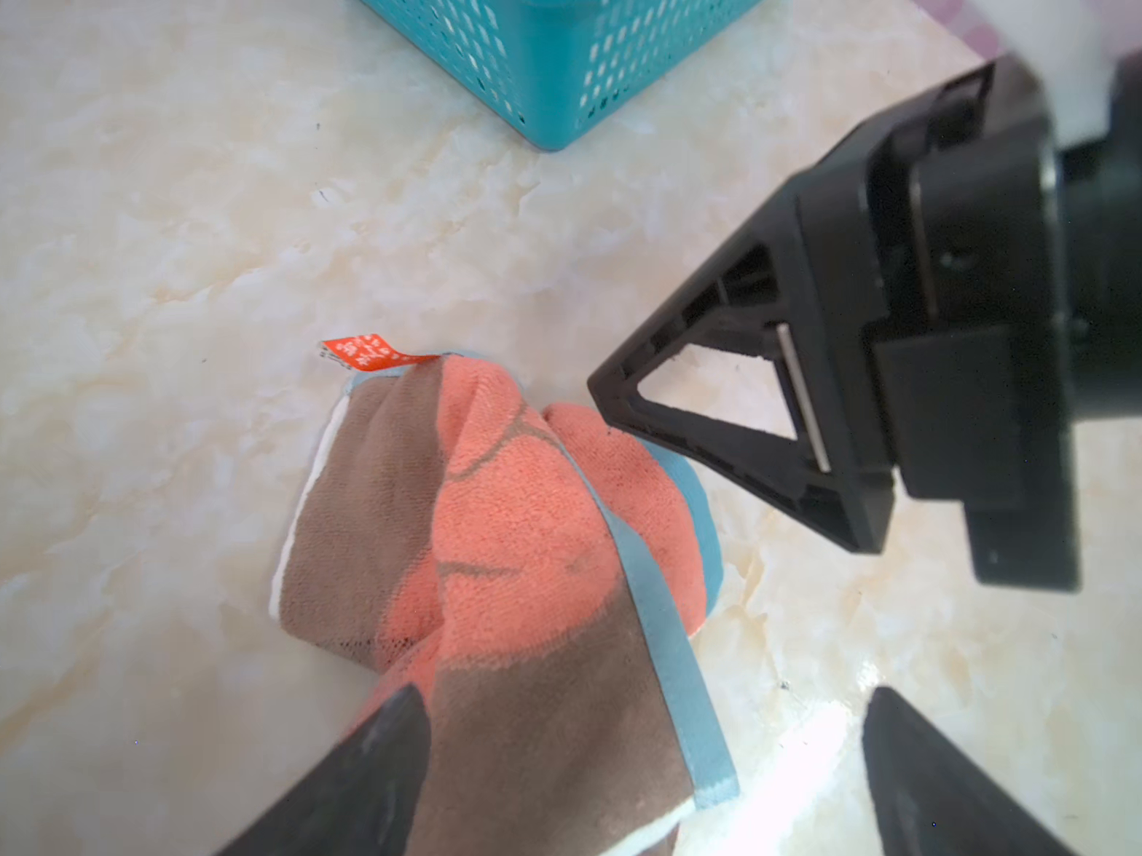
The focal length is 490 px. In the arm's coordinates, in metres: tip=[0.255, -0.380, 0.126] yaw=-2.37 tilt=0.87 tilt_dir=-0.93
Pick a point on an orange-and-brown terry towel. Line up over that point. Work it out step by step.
Orange-and-brown terry towel: at (501, 562)
Going straight down, the gripper lands at: (611, 697)
Gap right in the picture ≈ -0.032 m
Gap up in the picture ≈ 0.034 m
Picture right, in the arm's axes = (cos(yaw), sin(yaw)) = (cos(-2.37), sin(-2.37)) = (-0.717, -0.697)
Picture up, in the arm's axes = (-sin(yaw), cos(yaw)) = (0.697, -0.717)
Move = gap right × picture right + gap up × picture up = -0.032 × (-0.717, -0.697) + 0.034 × (0.697, -0.717) = (0.047, -0.002) m
Target = tip + move = (0.255, -0.380) + (0.047, -0.002) = (0.302, -0.382) m
Length of the move = √(0.047² + (-0.002)²) = 0.047 m
Lined up before the move (within 0.02 m)? 0.047 ≥ 0.02, so no
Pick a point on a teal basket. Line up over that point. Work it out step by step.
Teal basket: at (554, 62)
Going straight down, the gripper lands at: (611, 697)
Gap right in the picture ≈ -0.029 m
Gap up in the picture ≈ 0.250 m
Picture right, in the arm's axes = (cos(yaw), sin(yaw)) = (cos(-2.37), sin(-2.37)) = (-0.717, -0.697)
Picture up, in the arm's axes = (-sin(yaw), cos(yaw)) = (0.697, -0.717)
Move = gap right × picture right + gap up × picture up = -0.029 × (-0.717, -0.697) + 0.250 × (0.697, -0.717) = (0.195, -0.159) m
Target = tip + move = (0.255, -0.380) + (0.195, -0.159) = (0.450, -0.539) m
Length of the move = √(0.195² + (-0.159)²) = 0.252 m
Lined up before the move (within 0.02 m)? 0.252 ≥ 0.02, so no
